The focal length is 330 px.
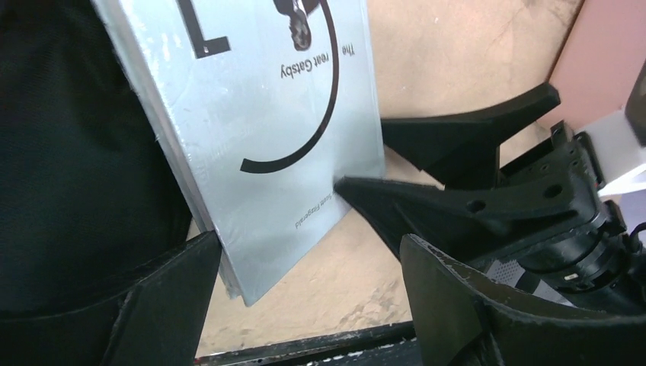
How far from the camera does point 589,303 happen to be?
201mm

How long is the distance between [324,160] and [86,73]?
0.400 feet

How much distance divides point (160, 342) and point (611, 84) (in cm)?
38.0

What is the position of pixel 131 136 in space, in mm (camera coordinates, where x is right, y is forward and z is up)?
(-98, 164, 24)

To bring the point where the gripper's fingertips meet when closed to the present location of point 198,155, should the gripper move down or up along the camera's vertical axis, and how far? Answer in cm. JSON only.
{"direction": "up", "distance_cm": 3.6}

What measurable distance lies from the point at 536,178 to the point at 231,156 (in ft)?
0.529

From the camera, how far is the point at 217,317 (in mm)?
249

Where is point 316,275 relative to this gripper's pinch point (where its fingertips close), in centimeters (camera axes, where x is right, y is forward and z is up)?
(-0.2, 13.9, -5.5)

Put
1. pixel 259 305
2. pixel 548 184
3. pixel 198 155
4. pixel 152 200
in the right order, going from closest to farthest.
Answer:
pixel 198 155
pixel 548 184
pixel 152 200
pixel 259 305

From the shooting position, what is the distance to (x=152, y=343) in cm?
8.8

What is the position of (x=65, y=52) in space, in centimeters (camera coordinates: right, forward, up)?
(-11.1, 13.8, 5.6)

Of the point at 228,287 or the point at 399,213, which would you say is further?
the point at 399,213

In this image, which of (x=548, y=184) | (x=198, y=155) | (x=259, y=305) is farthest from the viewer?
(x=259, y=305)

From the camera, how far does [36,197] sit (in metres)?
0.147

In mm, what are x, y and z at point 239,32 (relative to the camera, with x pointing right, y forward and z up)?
(-37, 138, 64)

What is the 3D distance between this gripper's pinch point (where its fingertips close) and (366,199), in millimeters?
62

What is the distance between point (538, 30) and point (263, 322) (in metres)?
0.378

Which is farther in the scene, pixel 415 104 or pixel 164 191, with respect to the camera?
pixel 415 104

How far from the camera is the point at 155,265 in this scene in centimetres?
9.9

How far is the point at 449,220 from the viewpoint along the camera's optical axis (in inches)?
7.09

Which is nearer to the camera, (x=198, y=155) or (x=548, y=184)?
(x=198, y=155)

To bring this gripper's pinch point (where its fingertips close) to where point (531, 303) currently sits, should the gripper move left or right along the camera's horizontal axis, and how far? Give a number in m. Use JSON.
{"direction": "right", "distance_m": 0.053}

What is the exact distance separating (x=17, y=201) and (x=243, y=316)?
169 millimetres

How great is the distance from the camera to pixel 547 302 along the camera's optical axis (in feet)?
0.241

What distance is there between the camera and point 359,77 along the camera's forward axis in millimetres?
210

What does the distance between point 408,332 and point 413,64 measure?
0.995ft

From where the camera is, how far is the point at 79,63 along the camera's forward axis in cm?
14.2
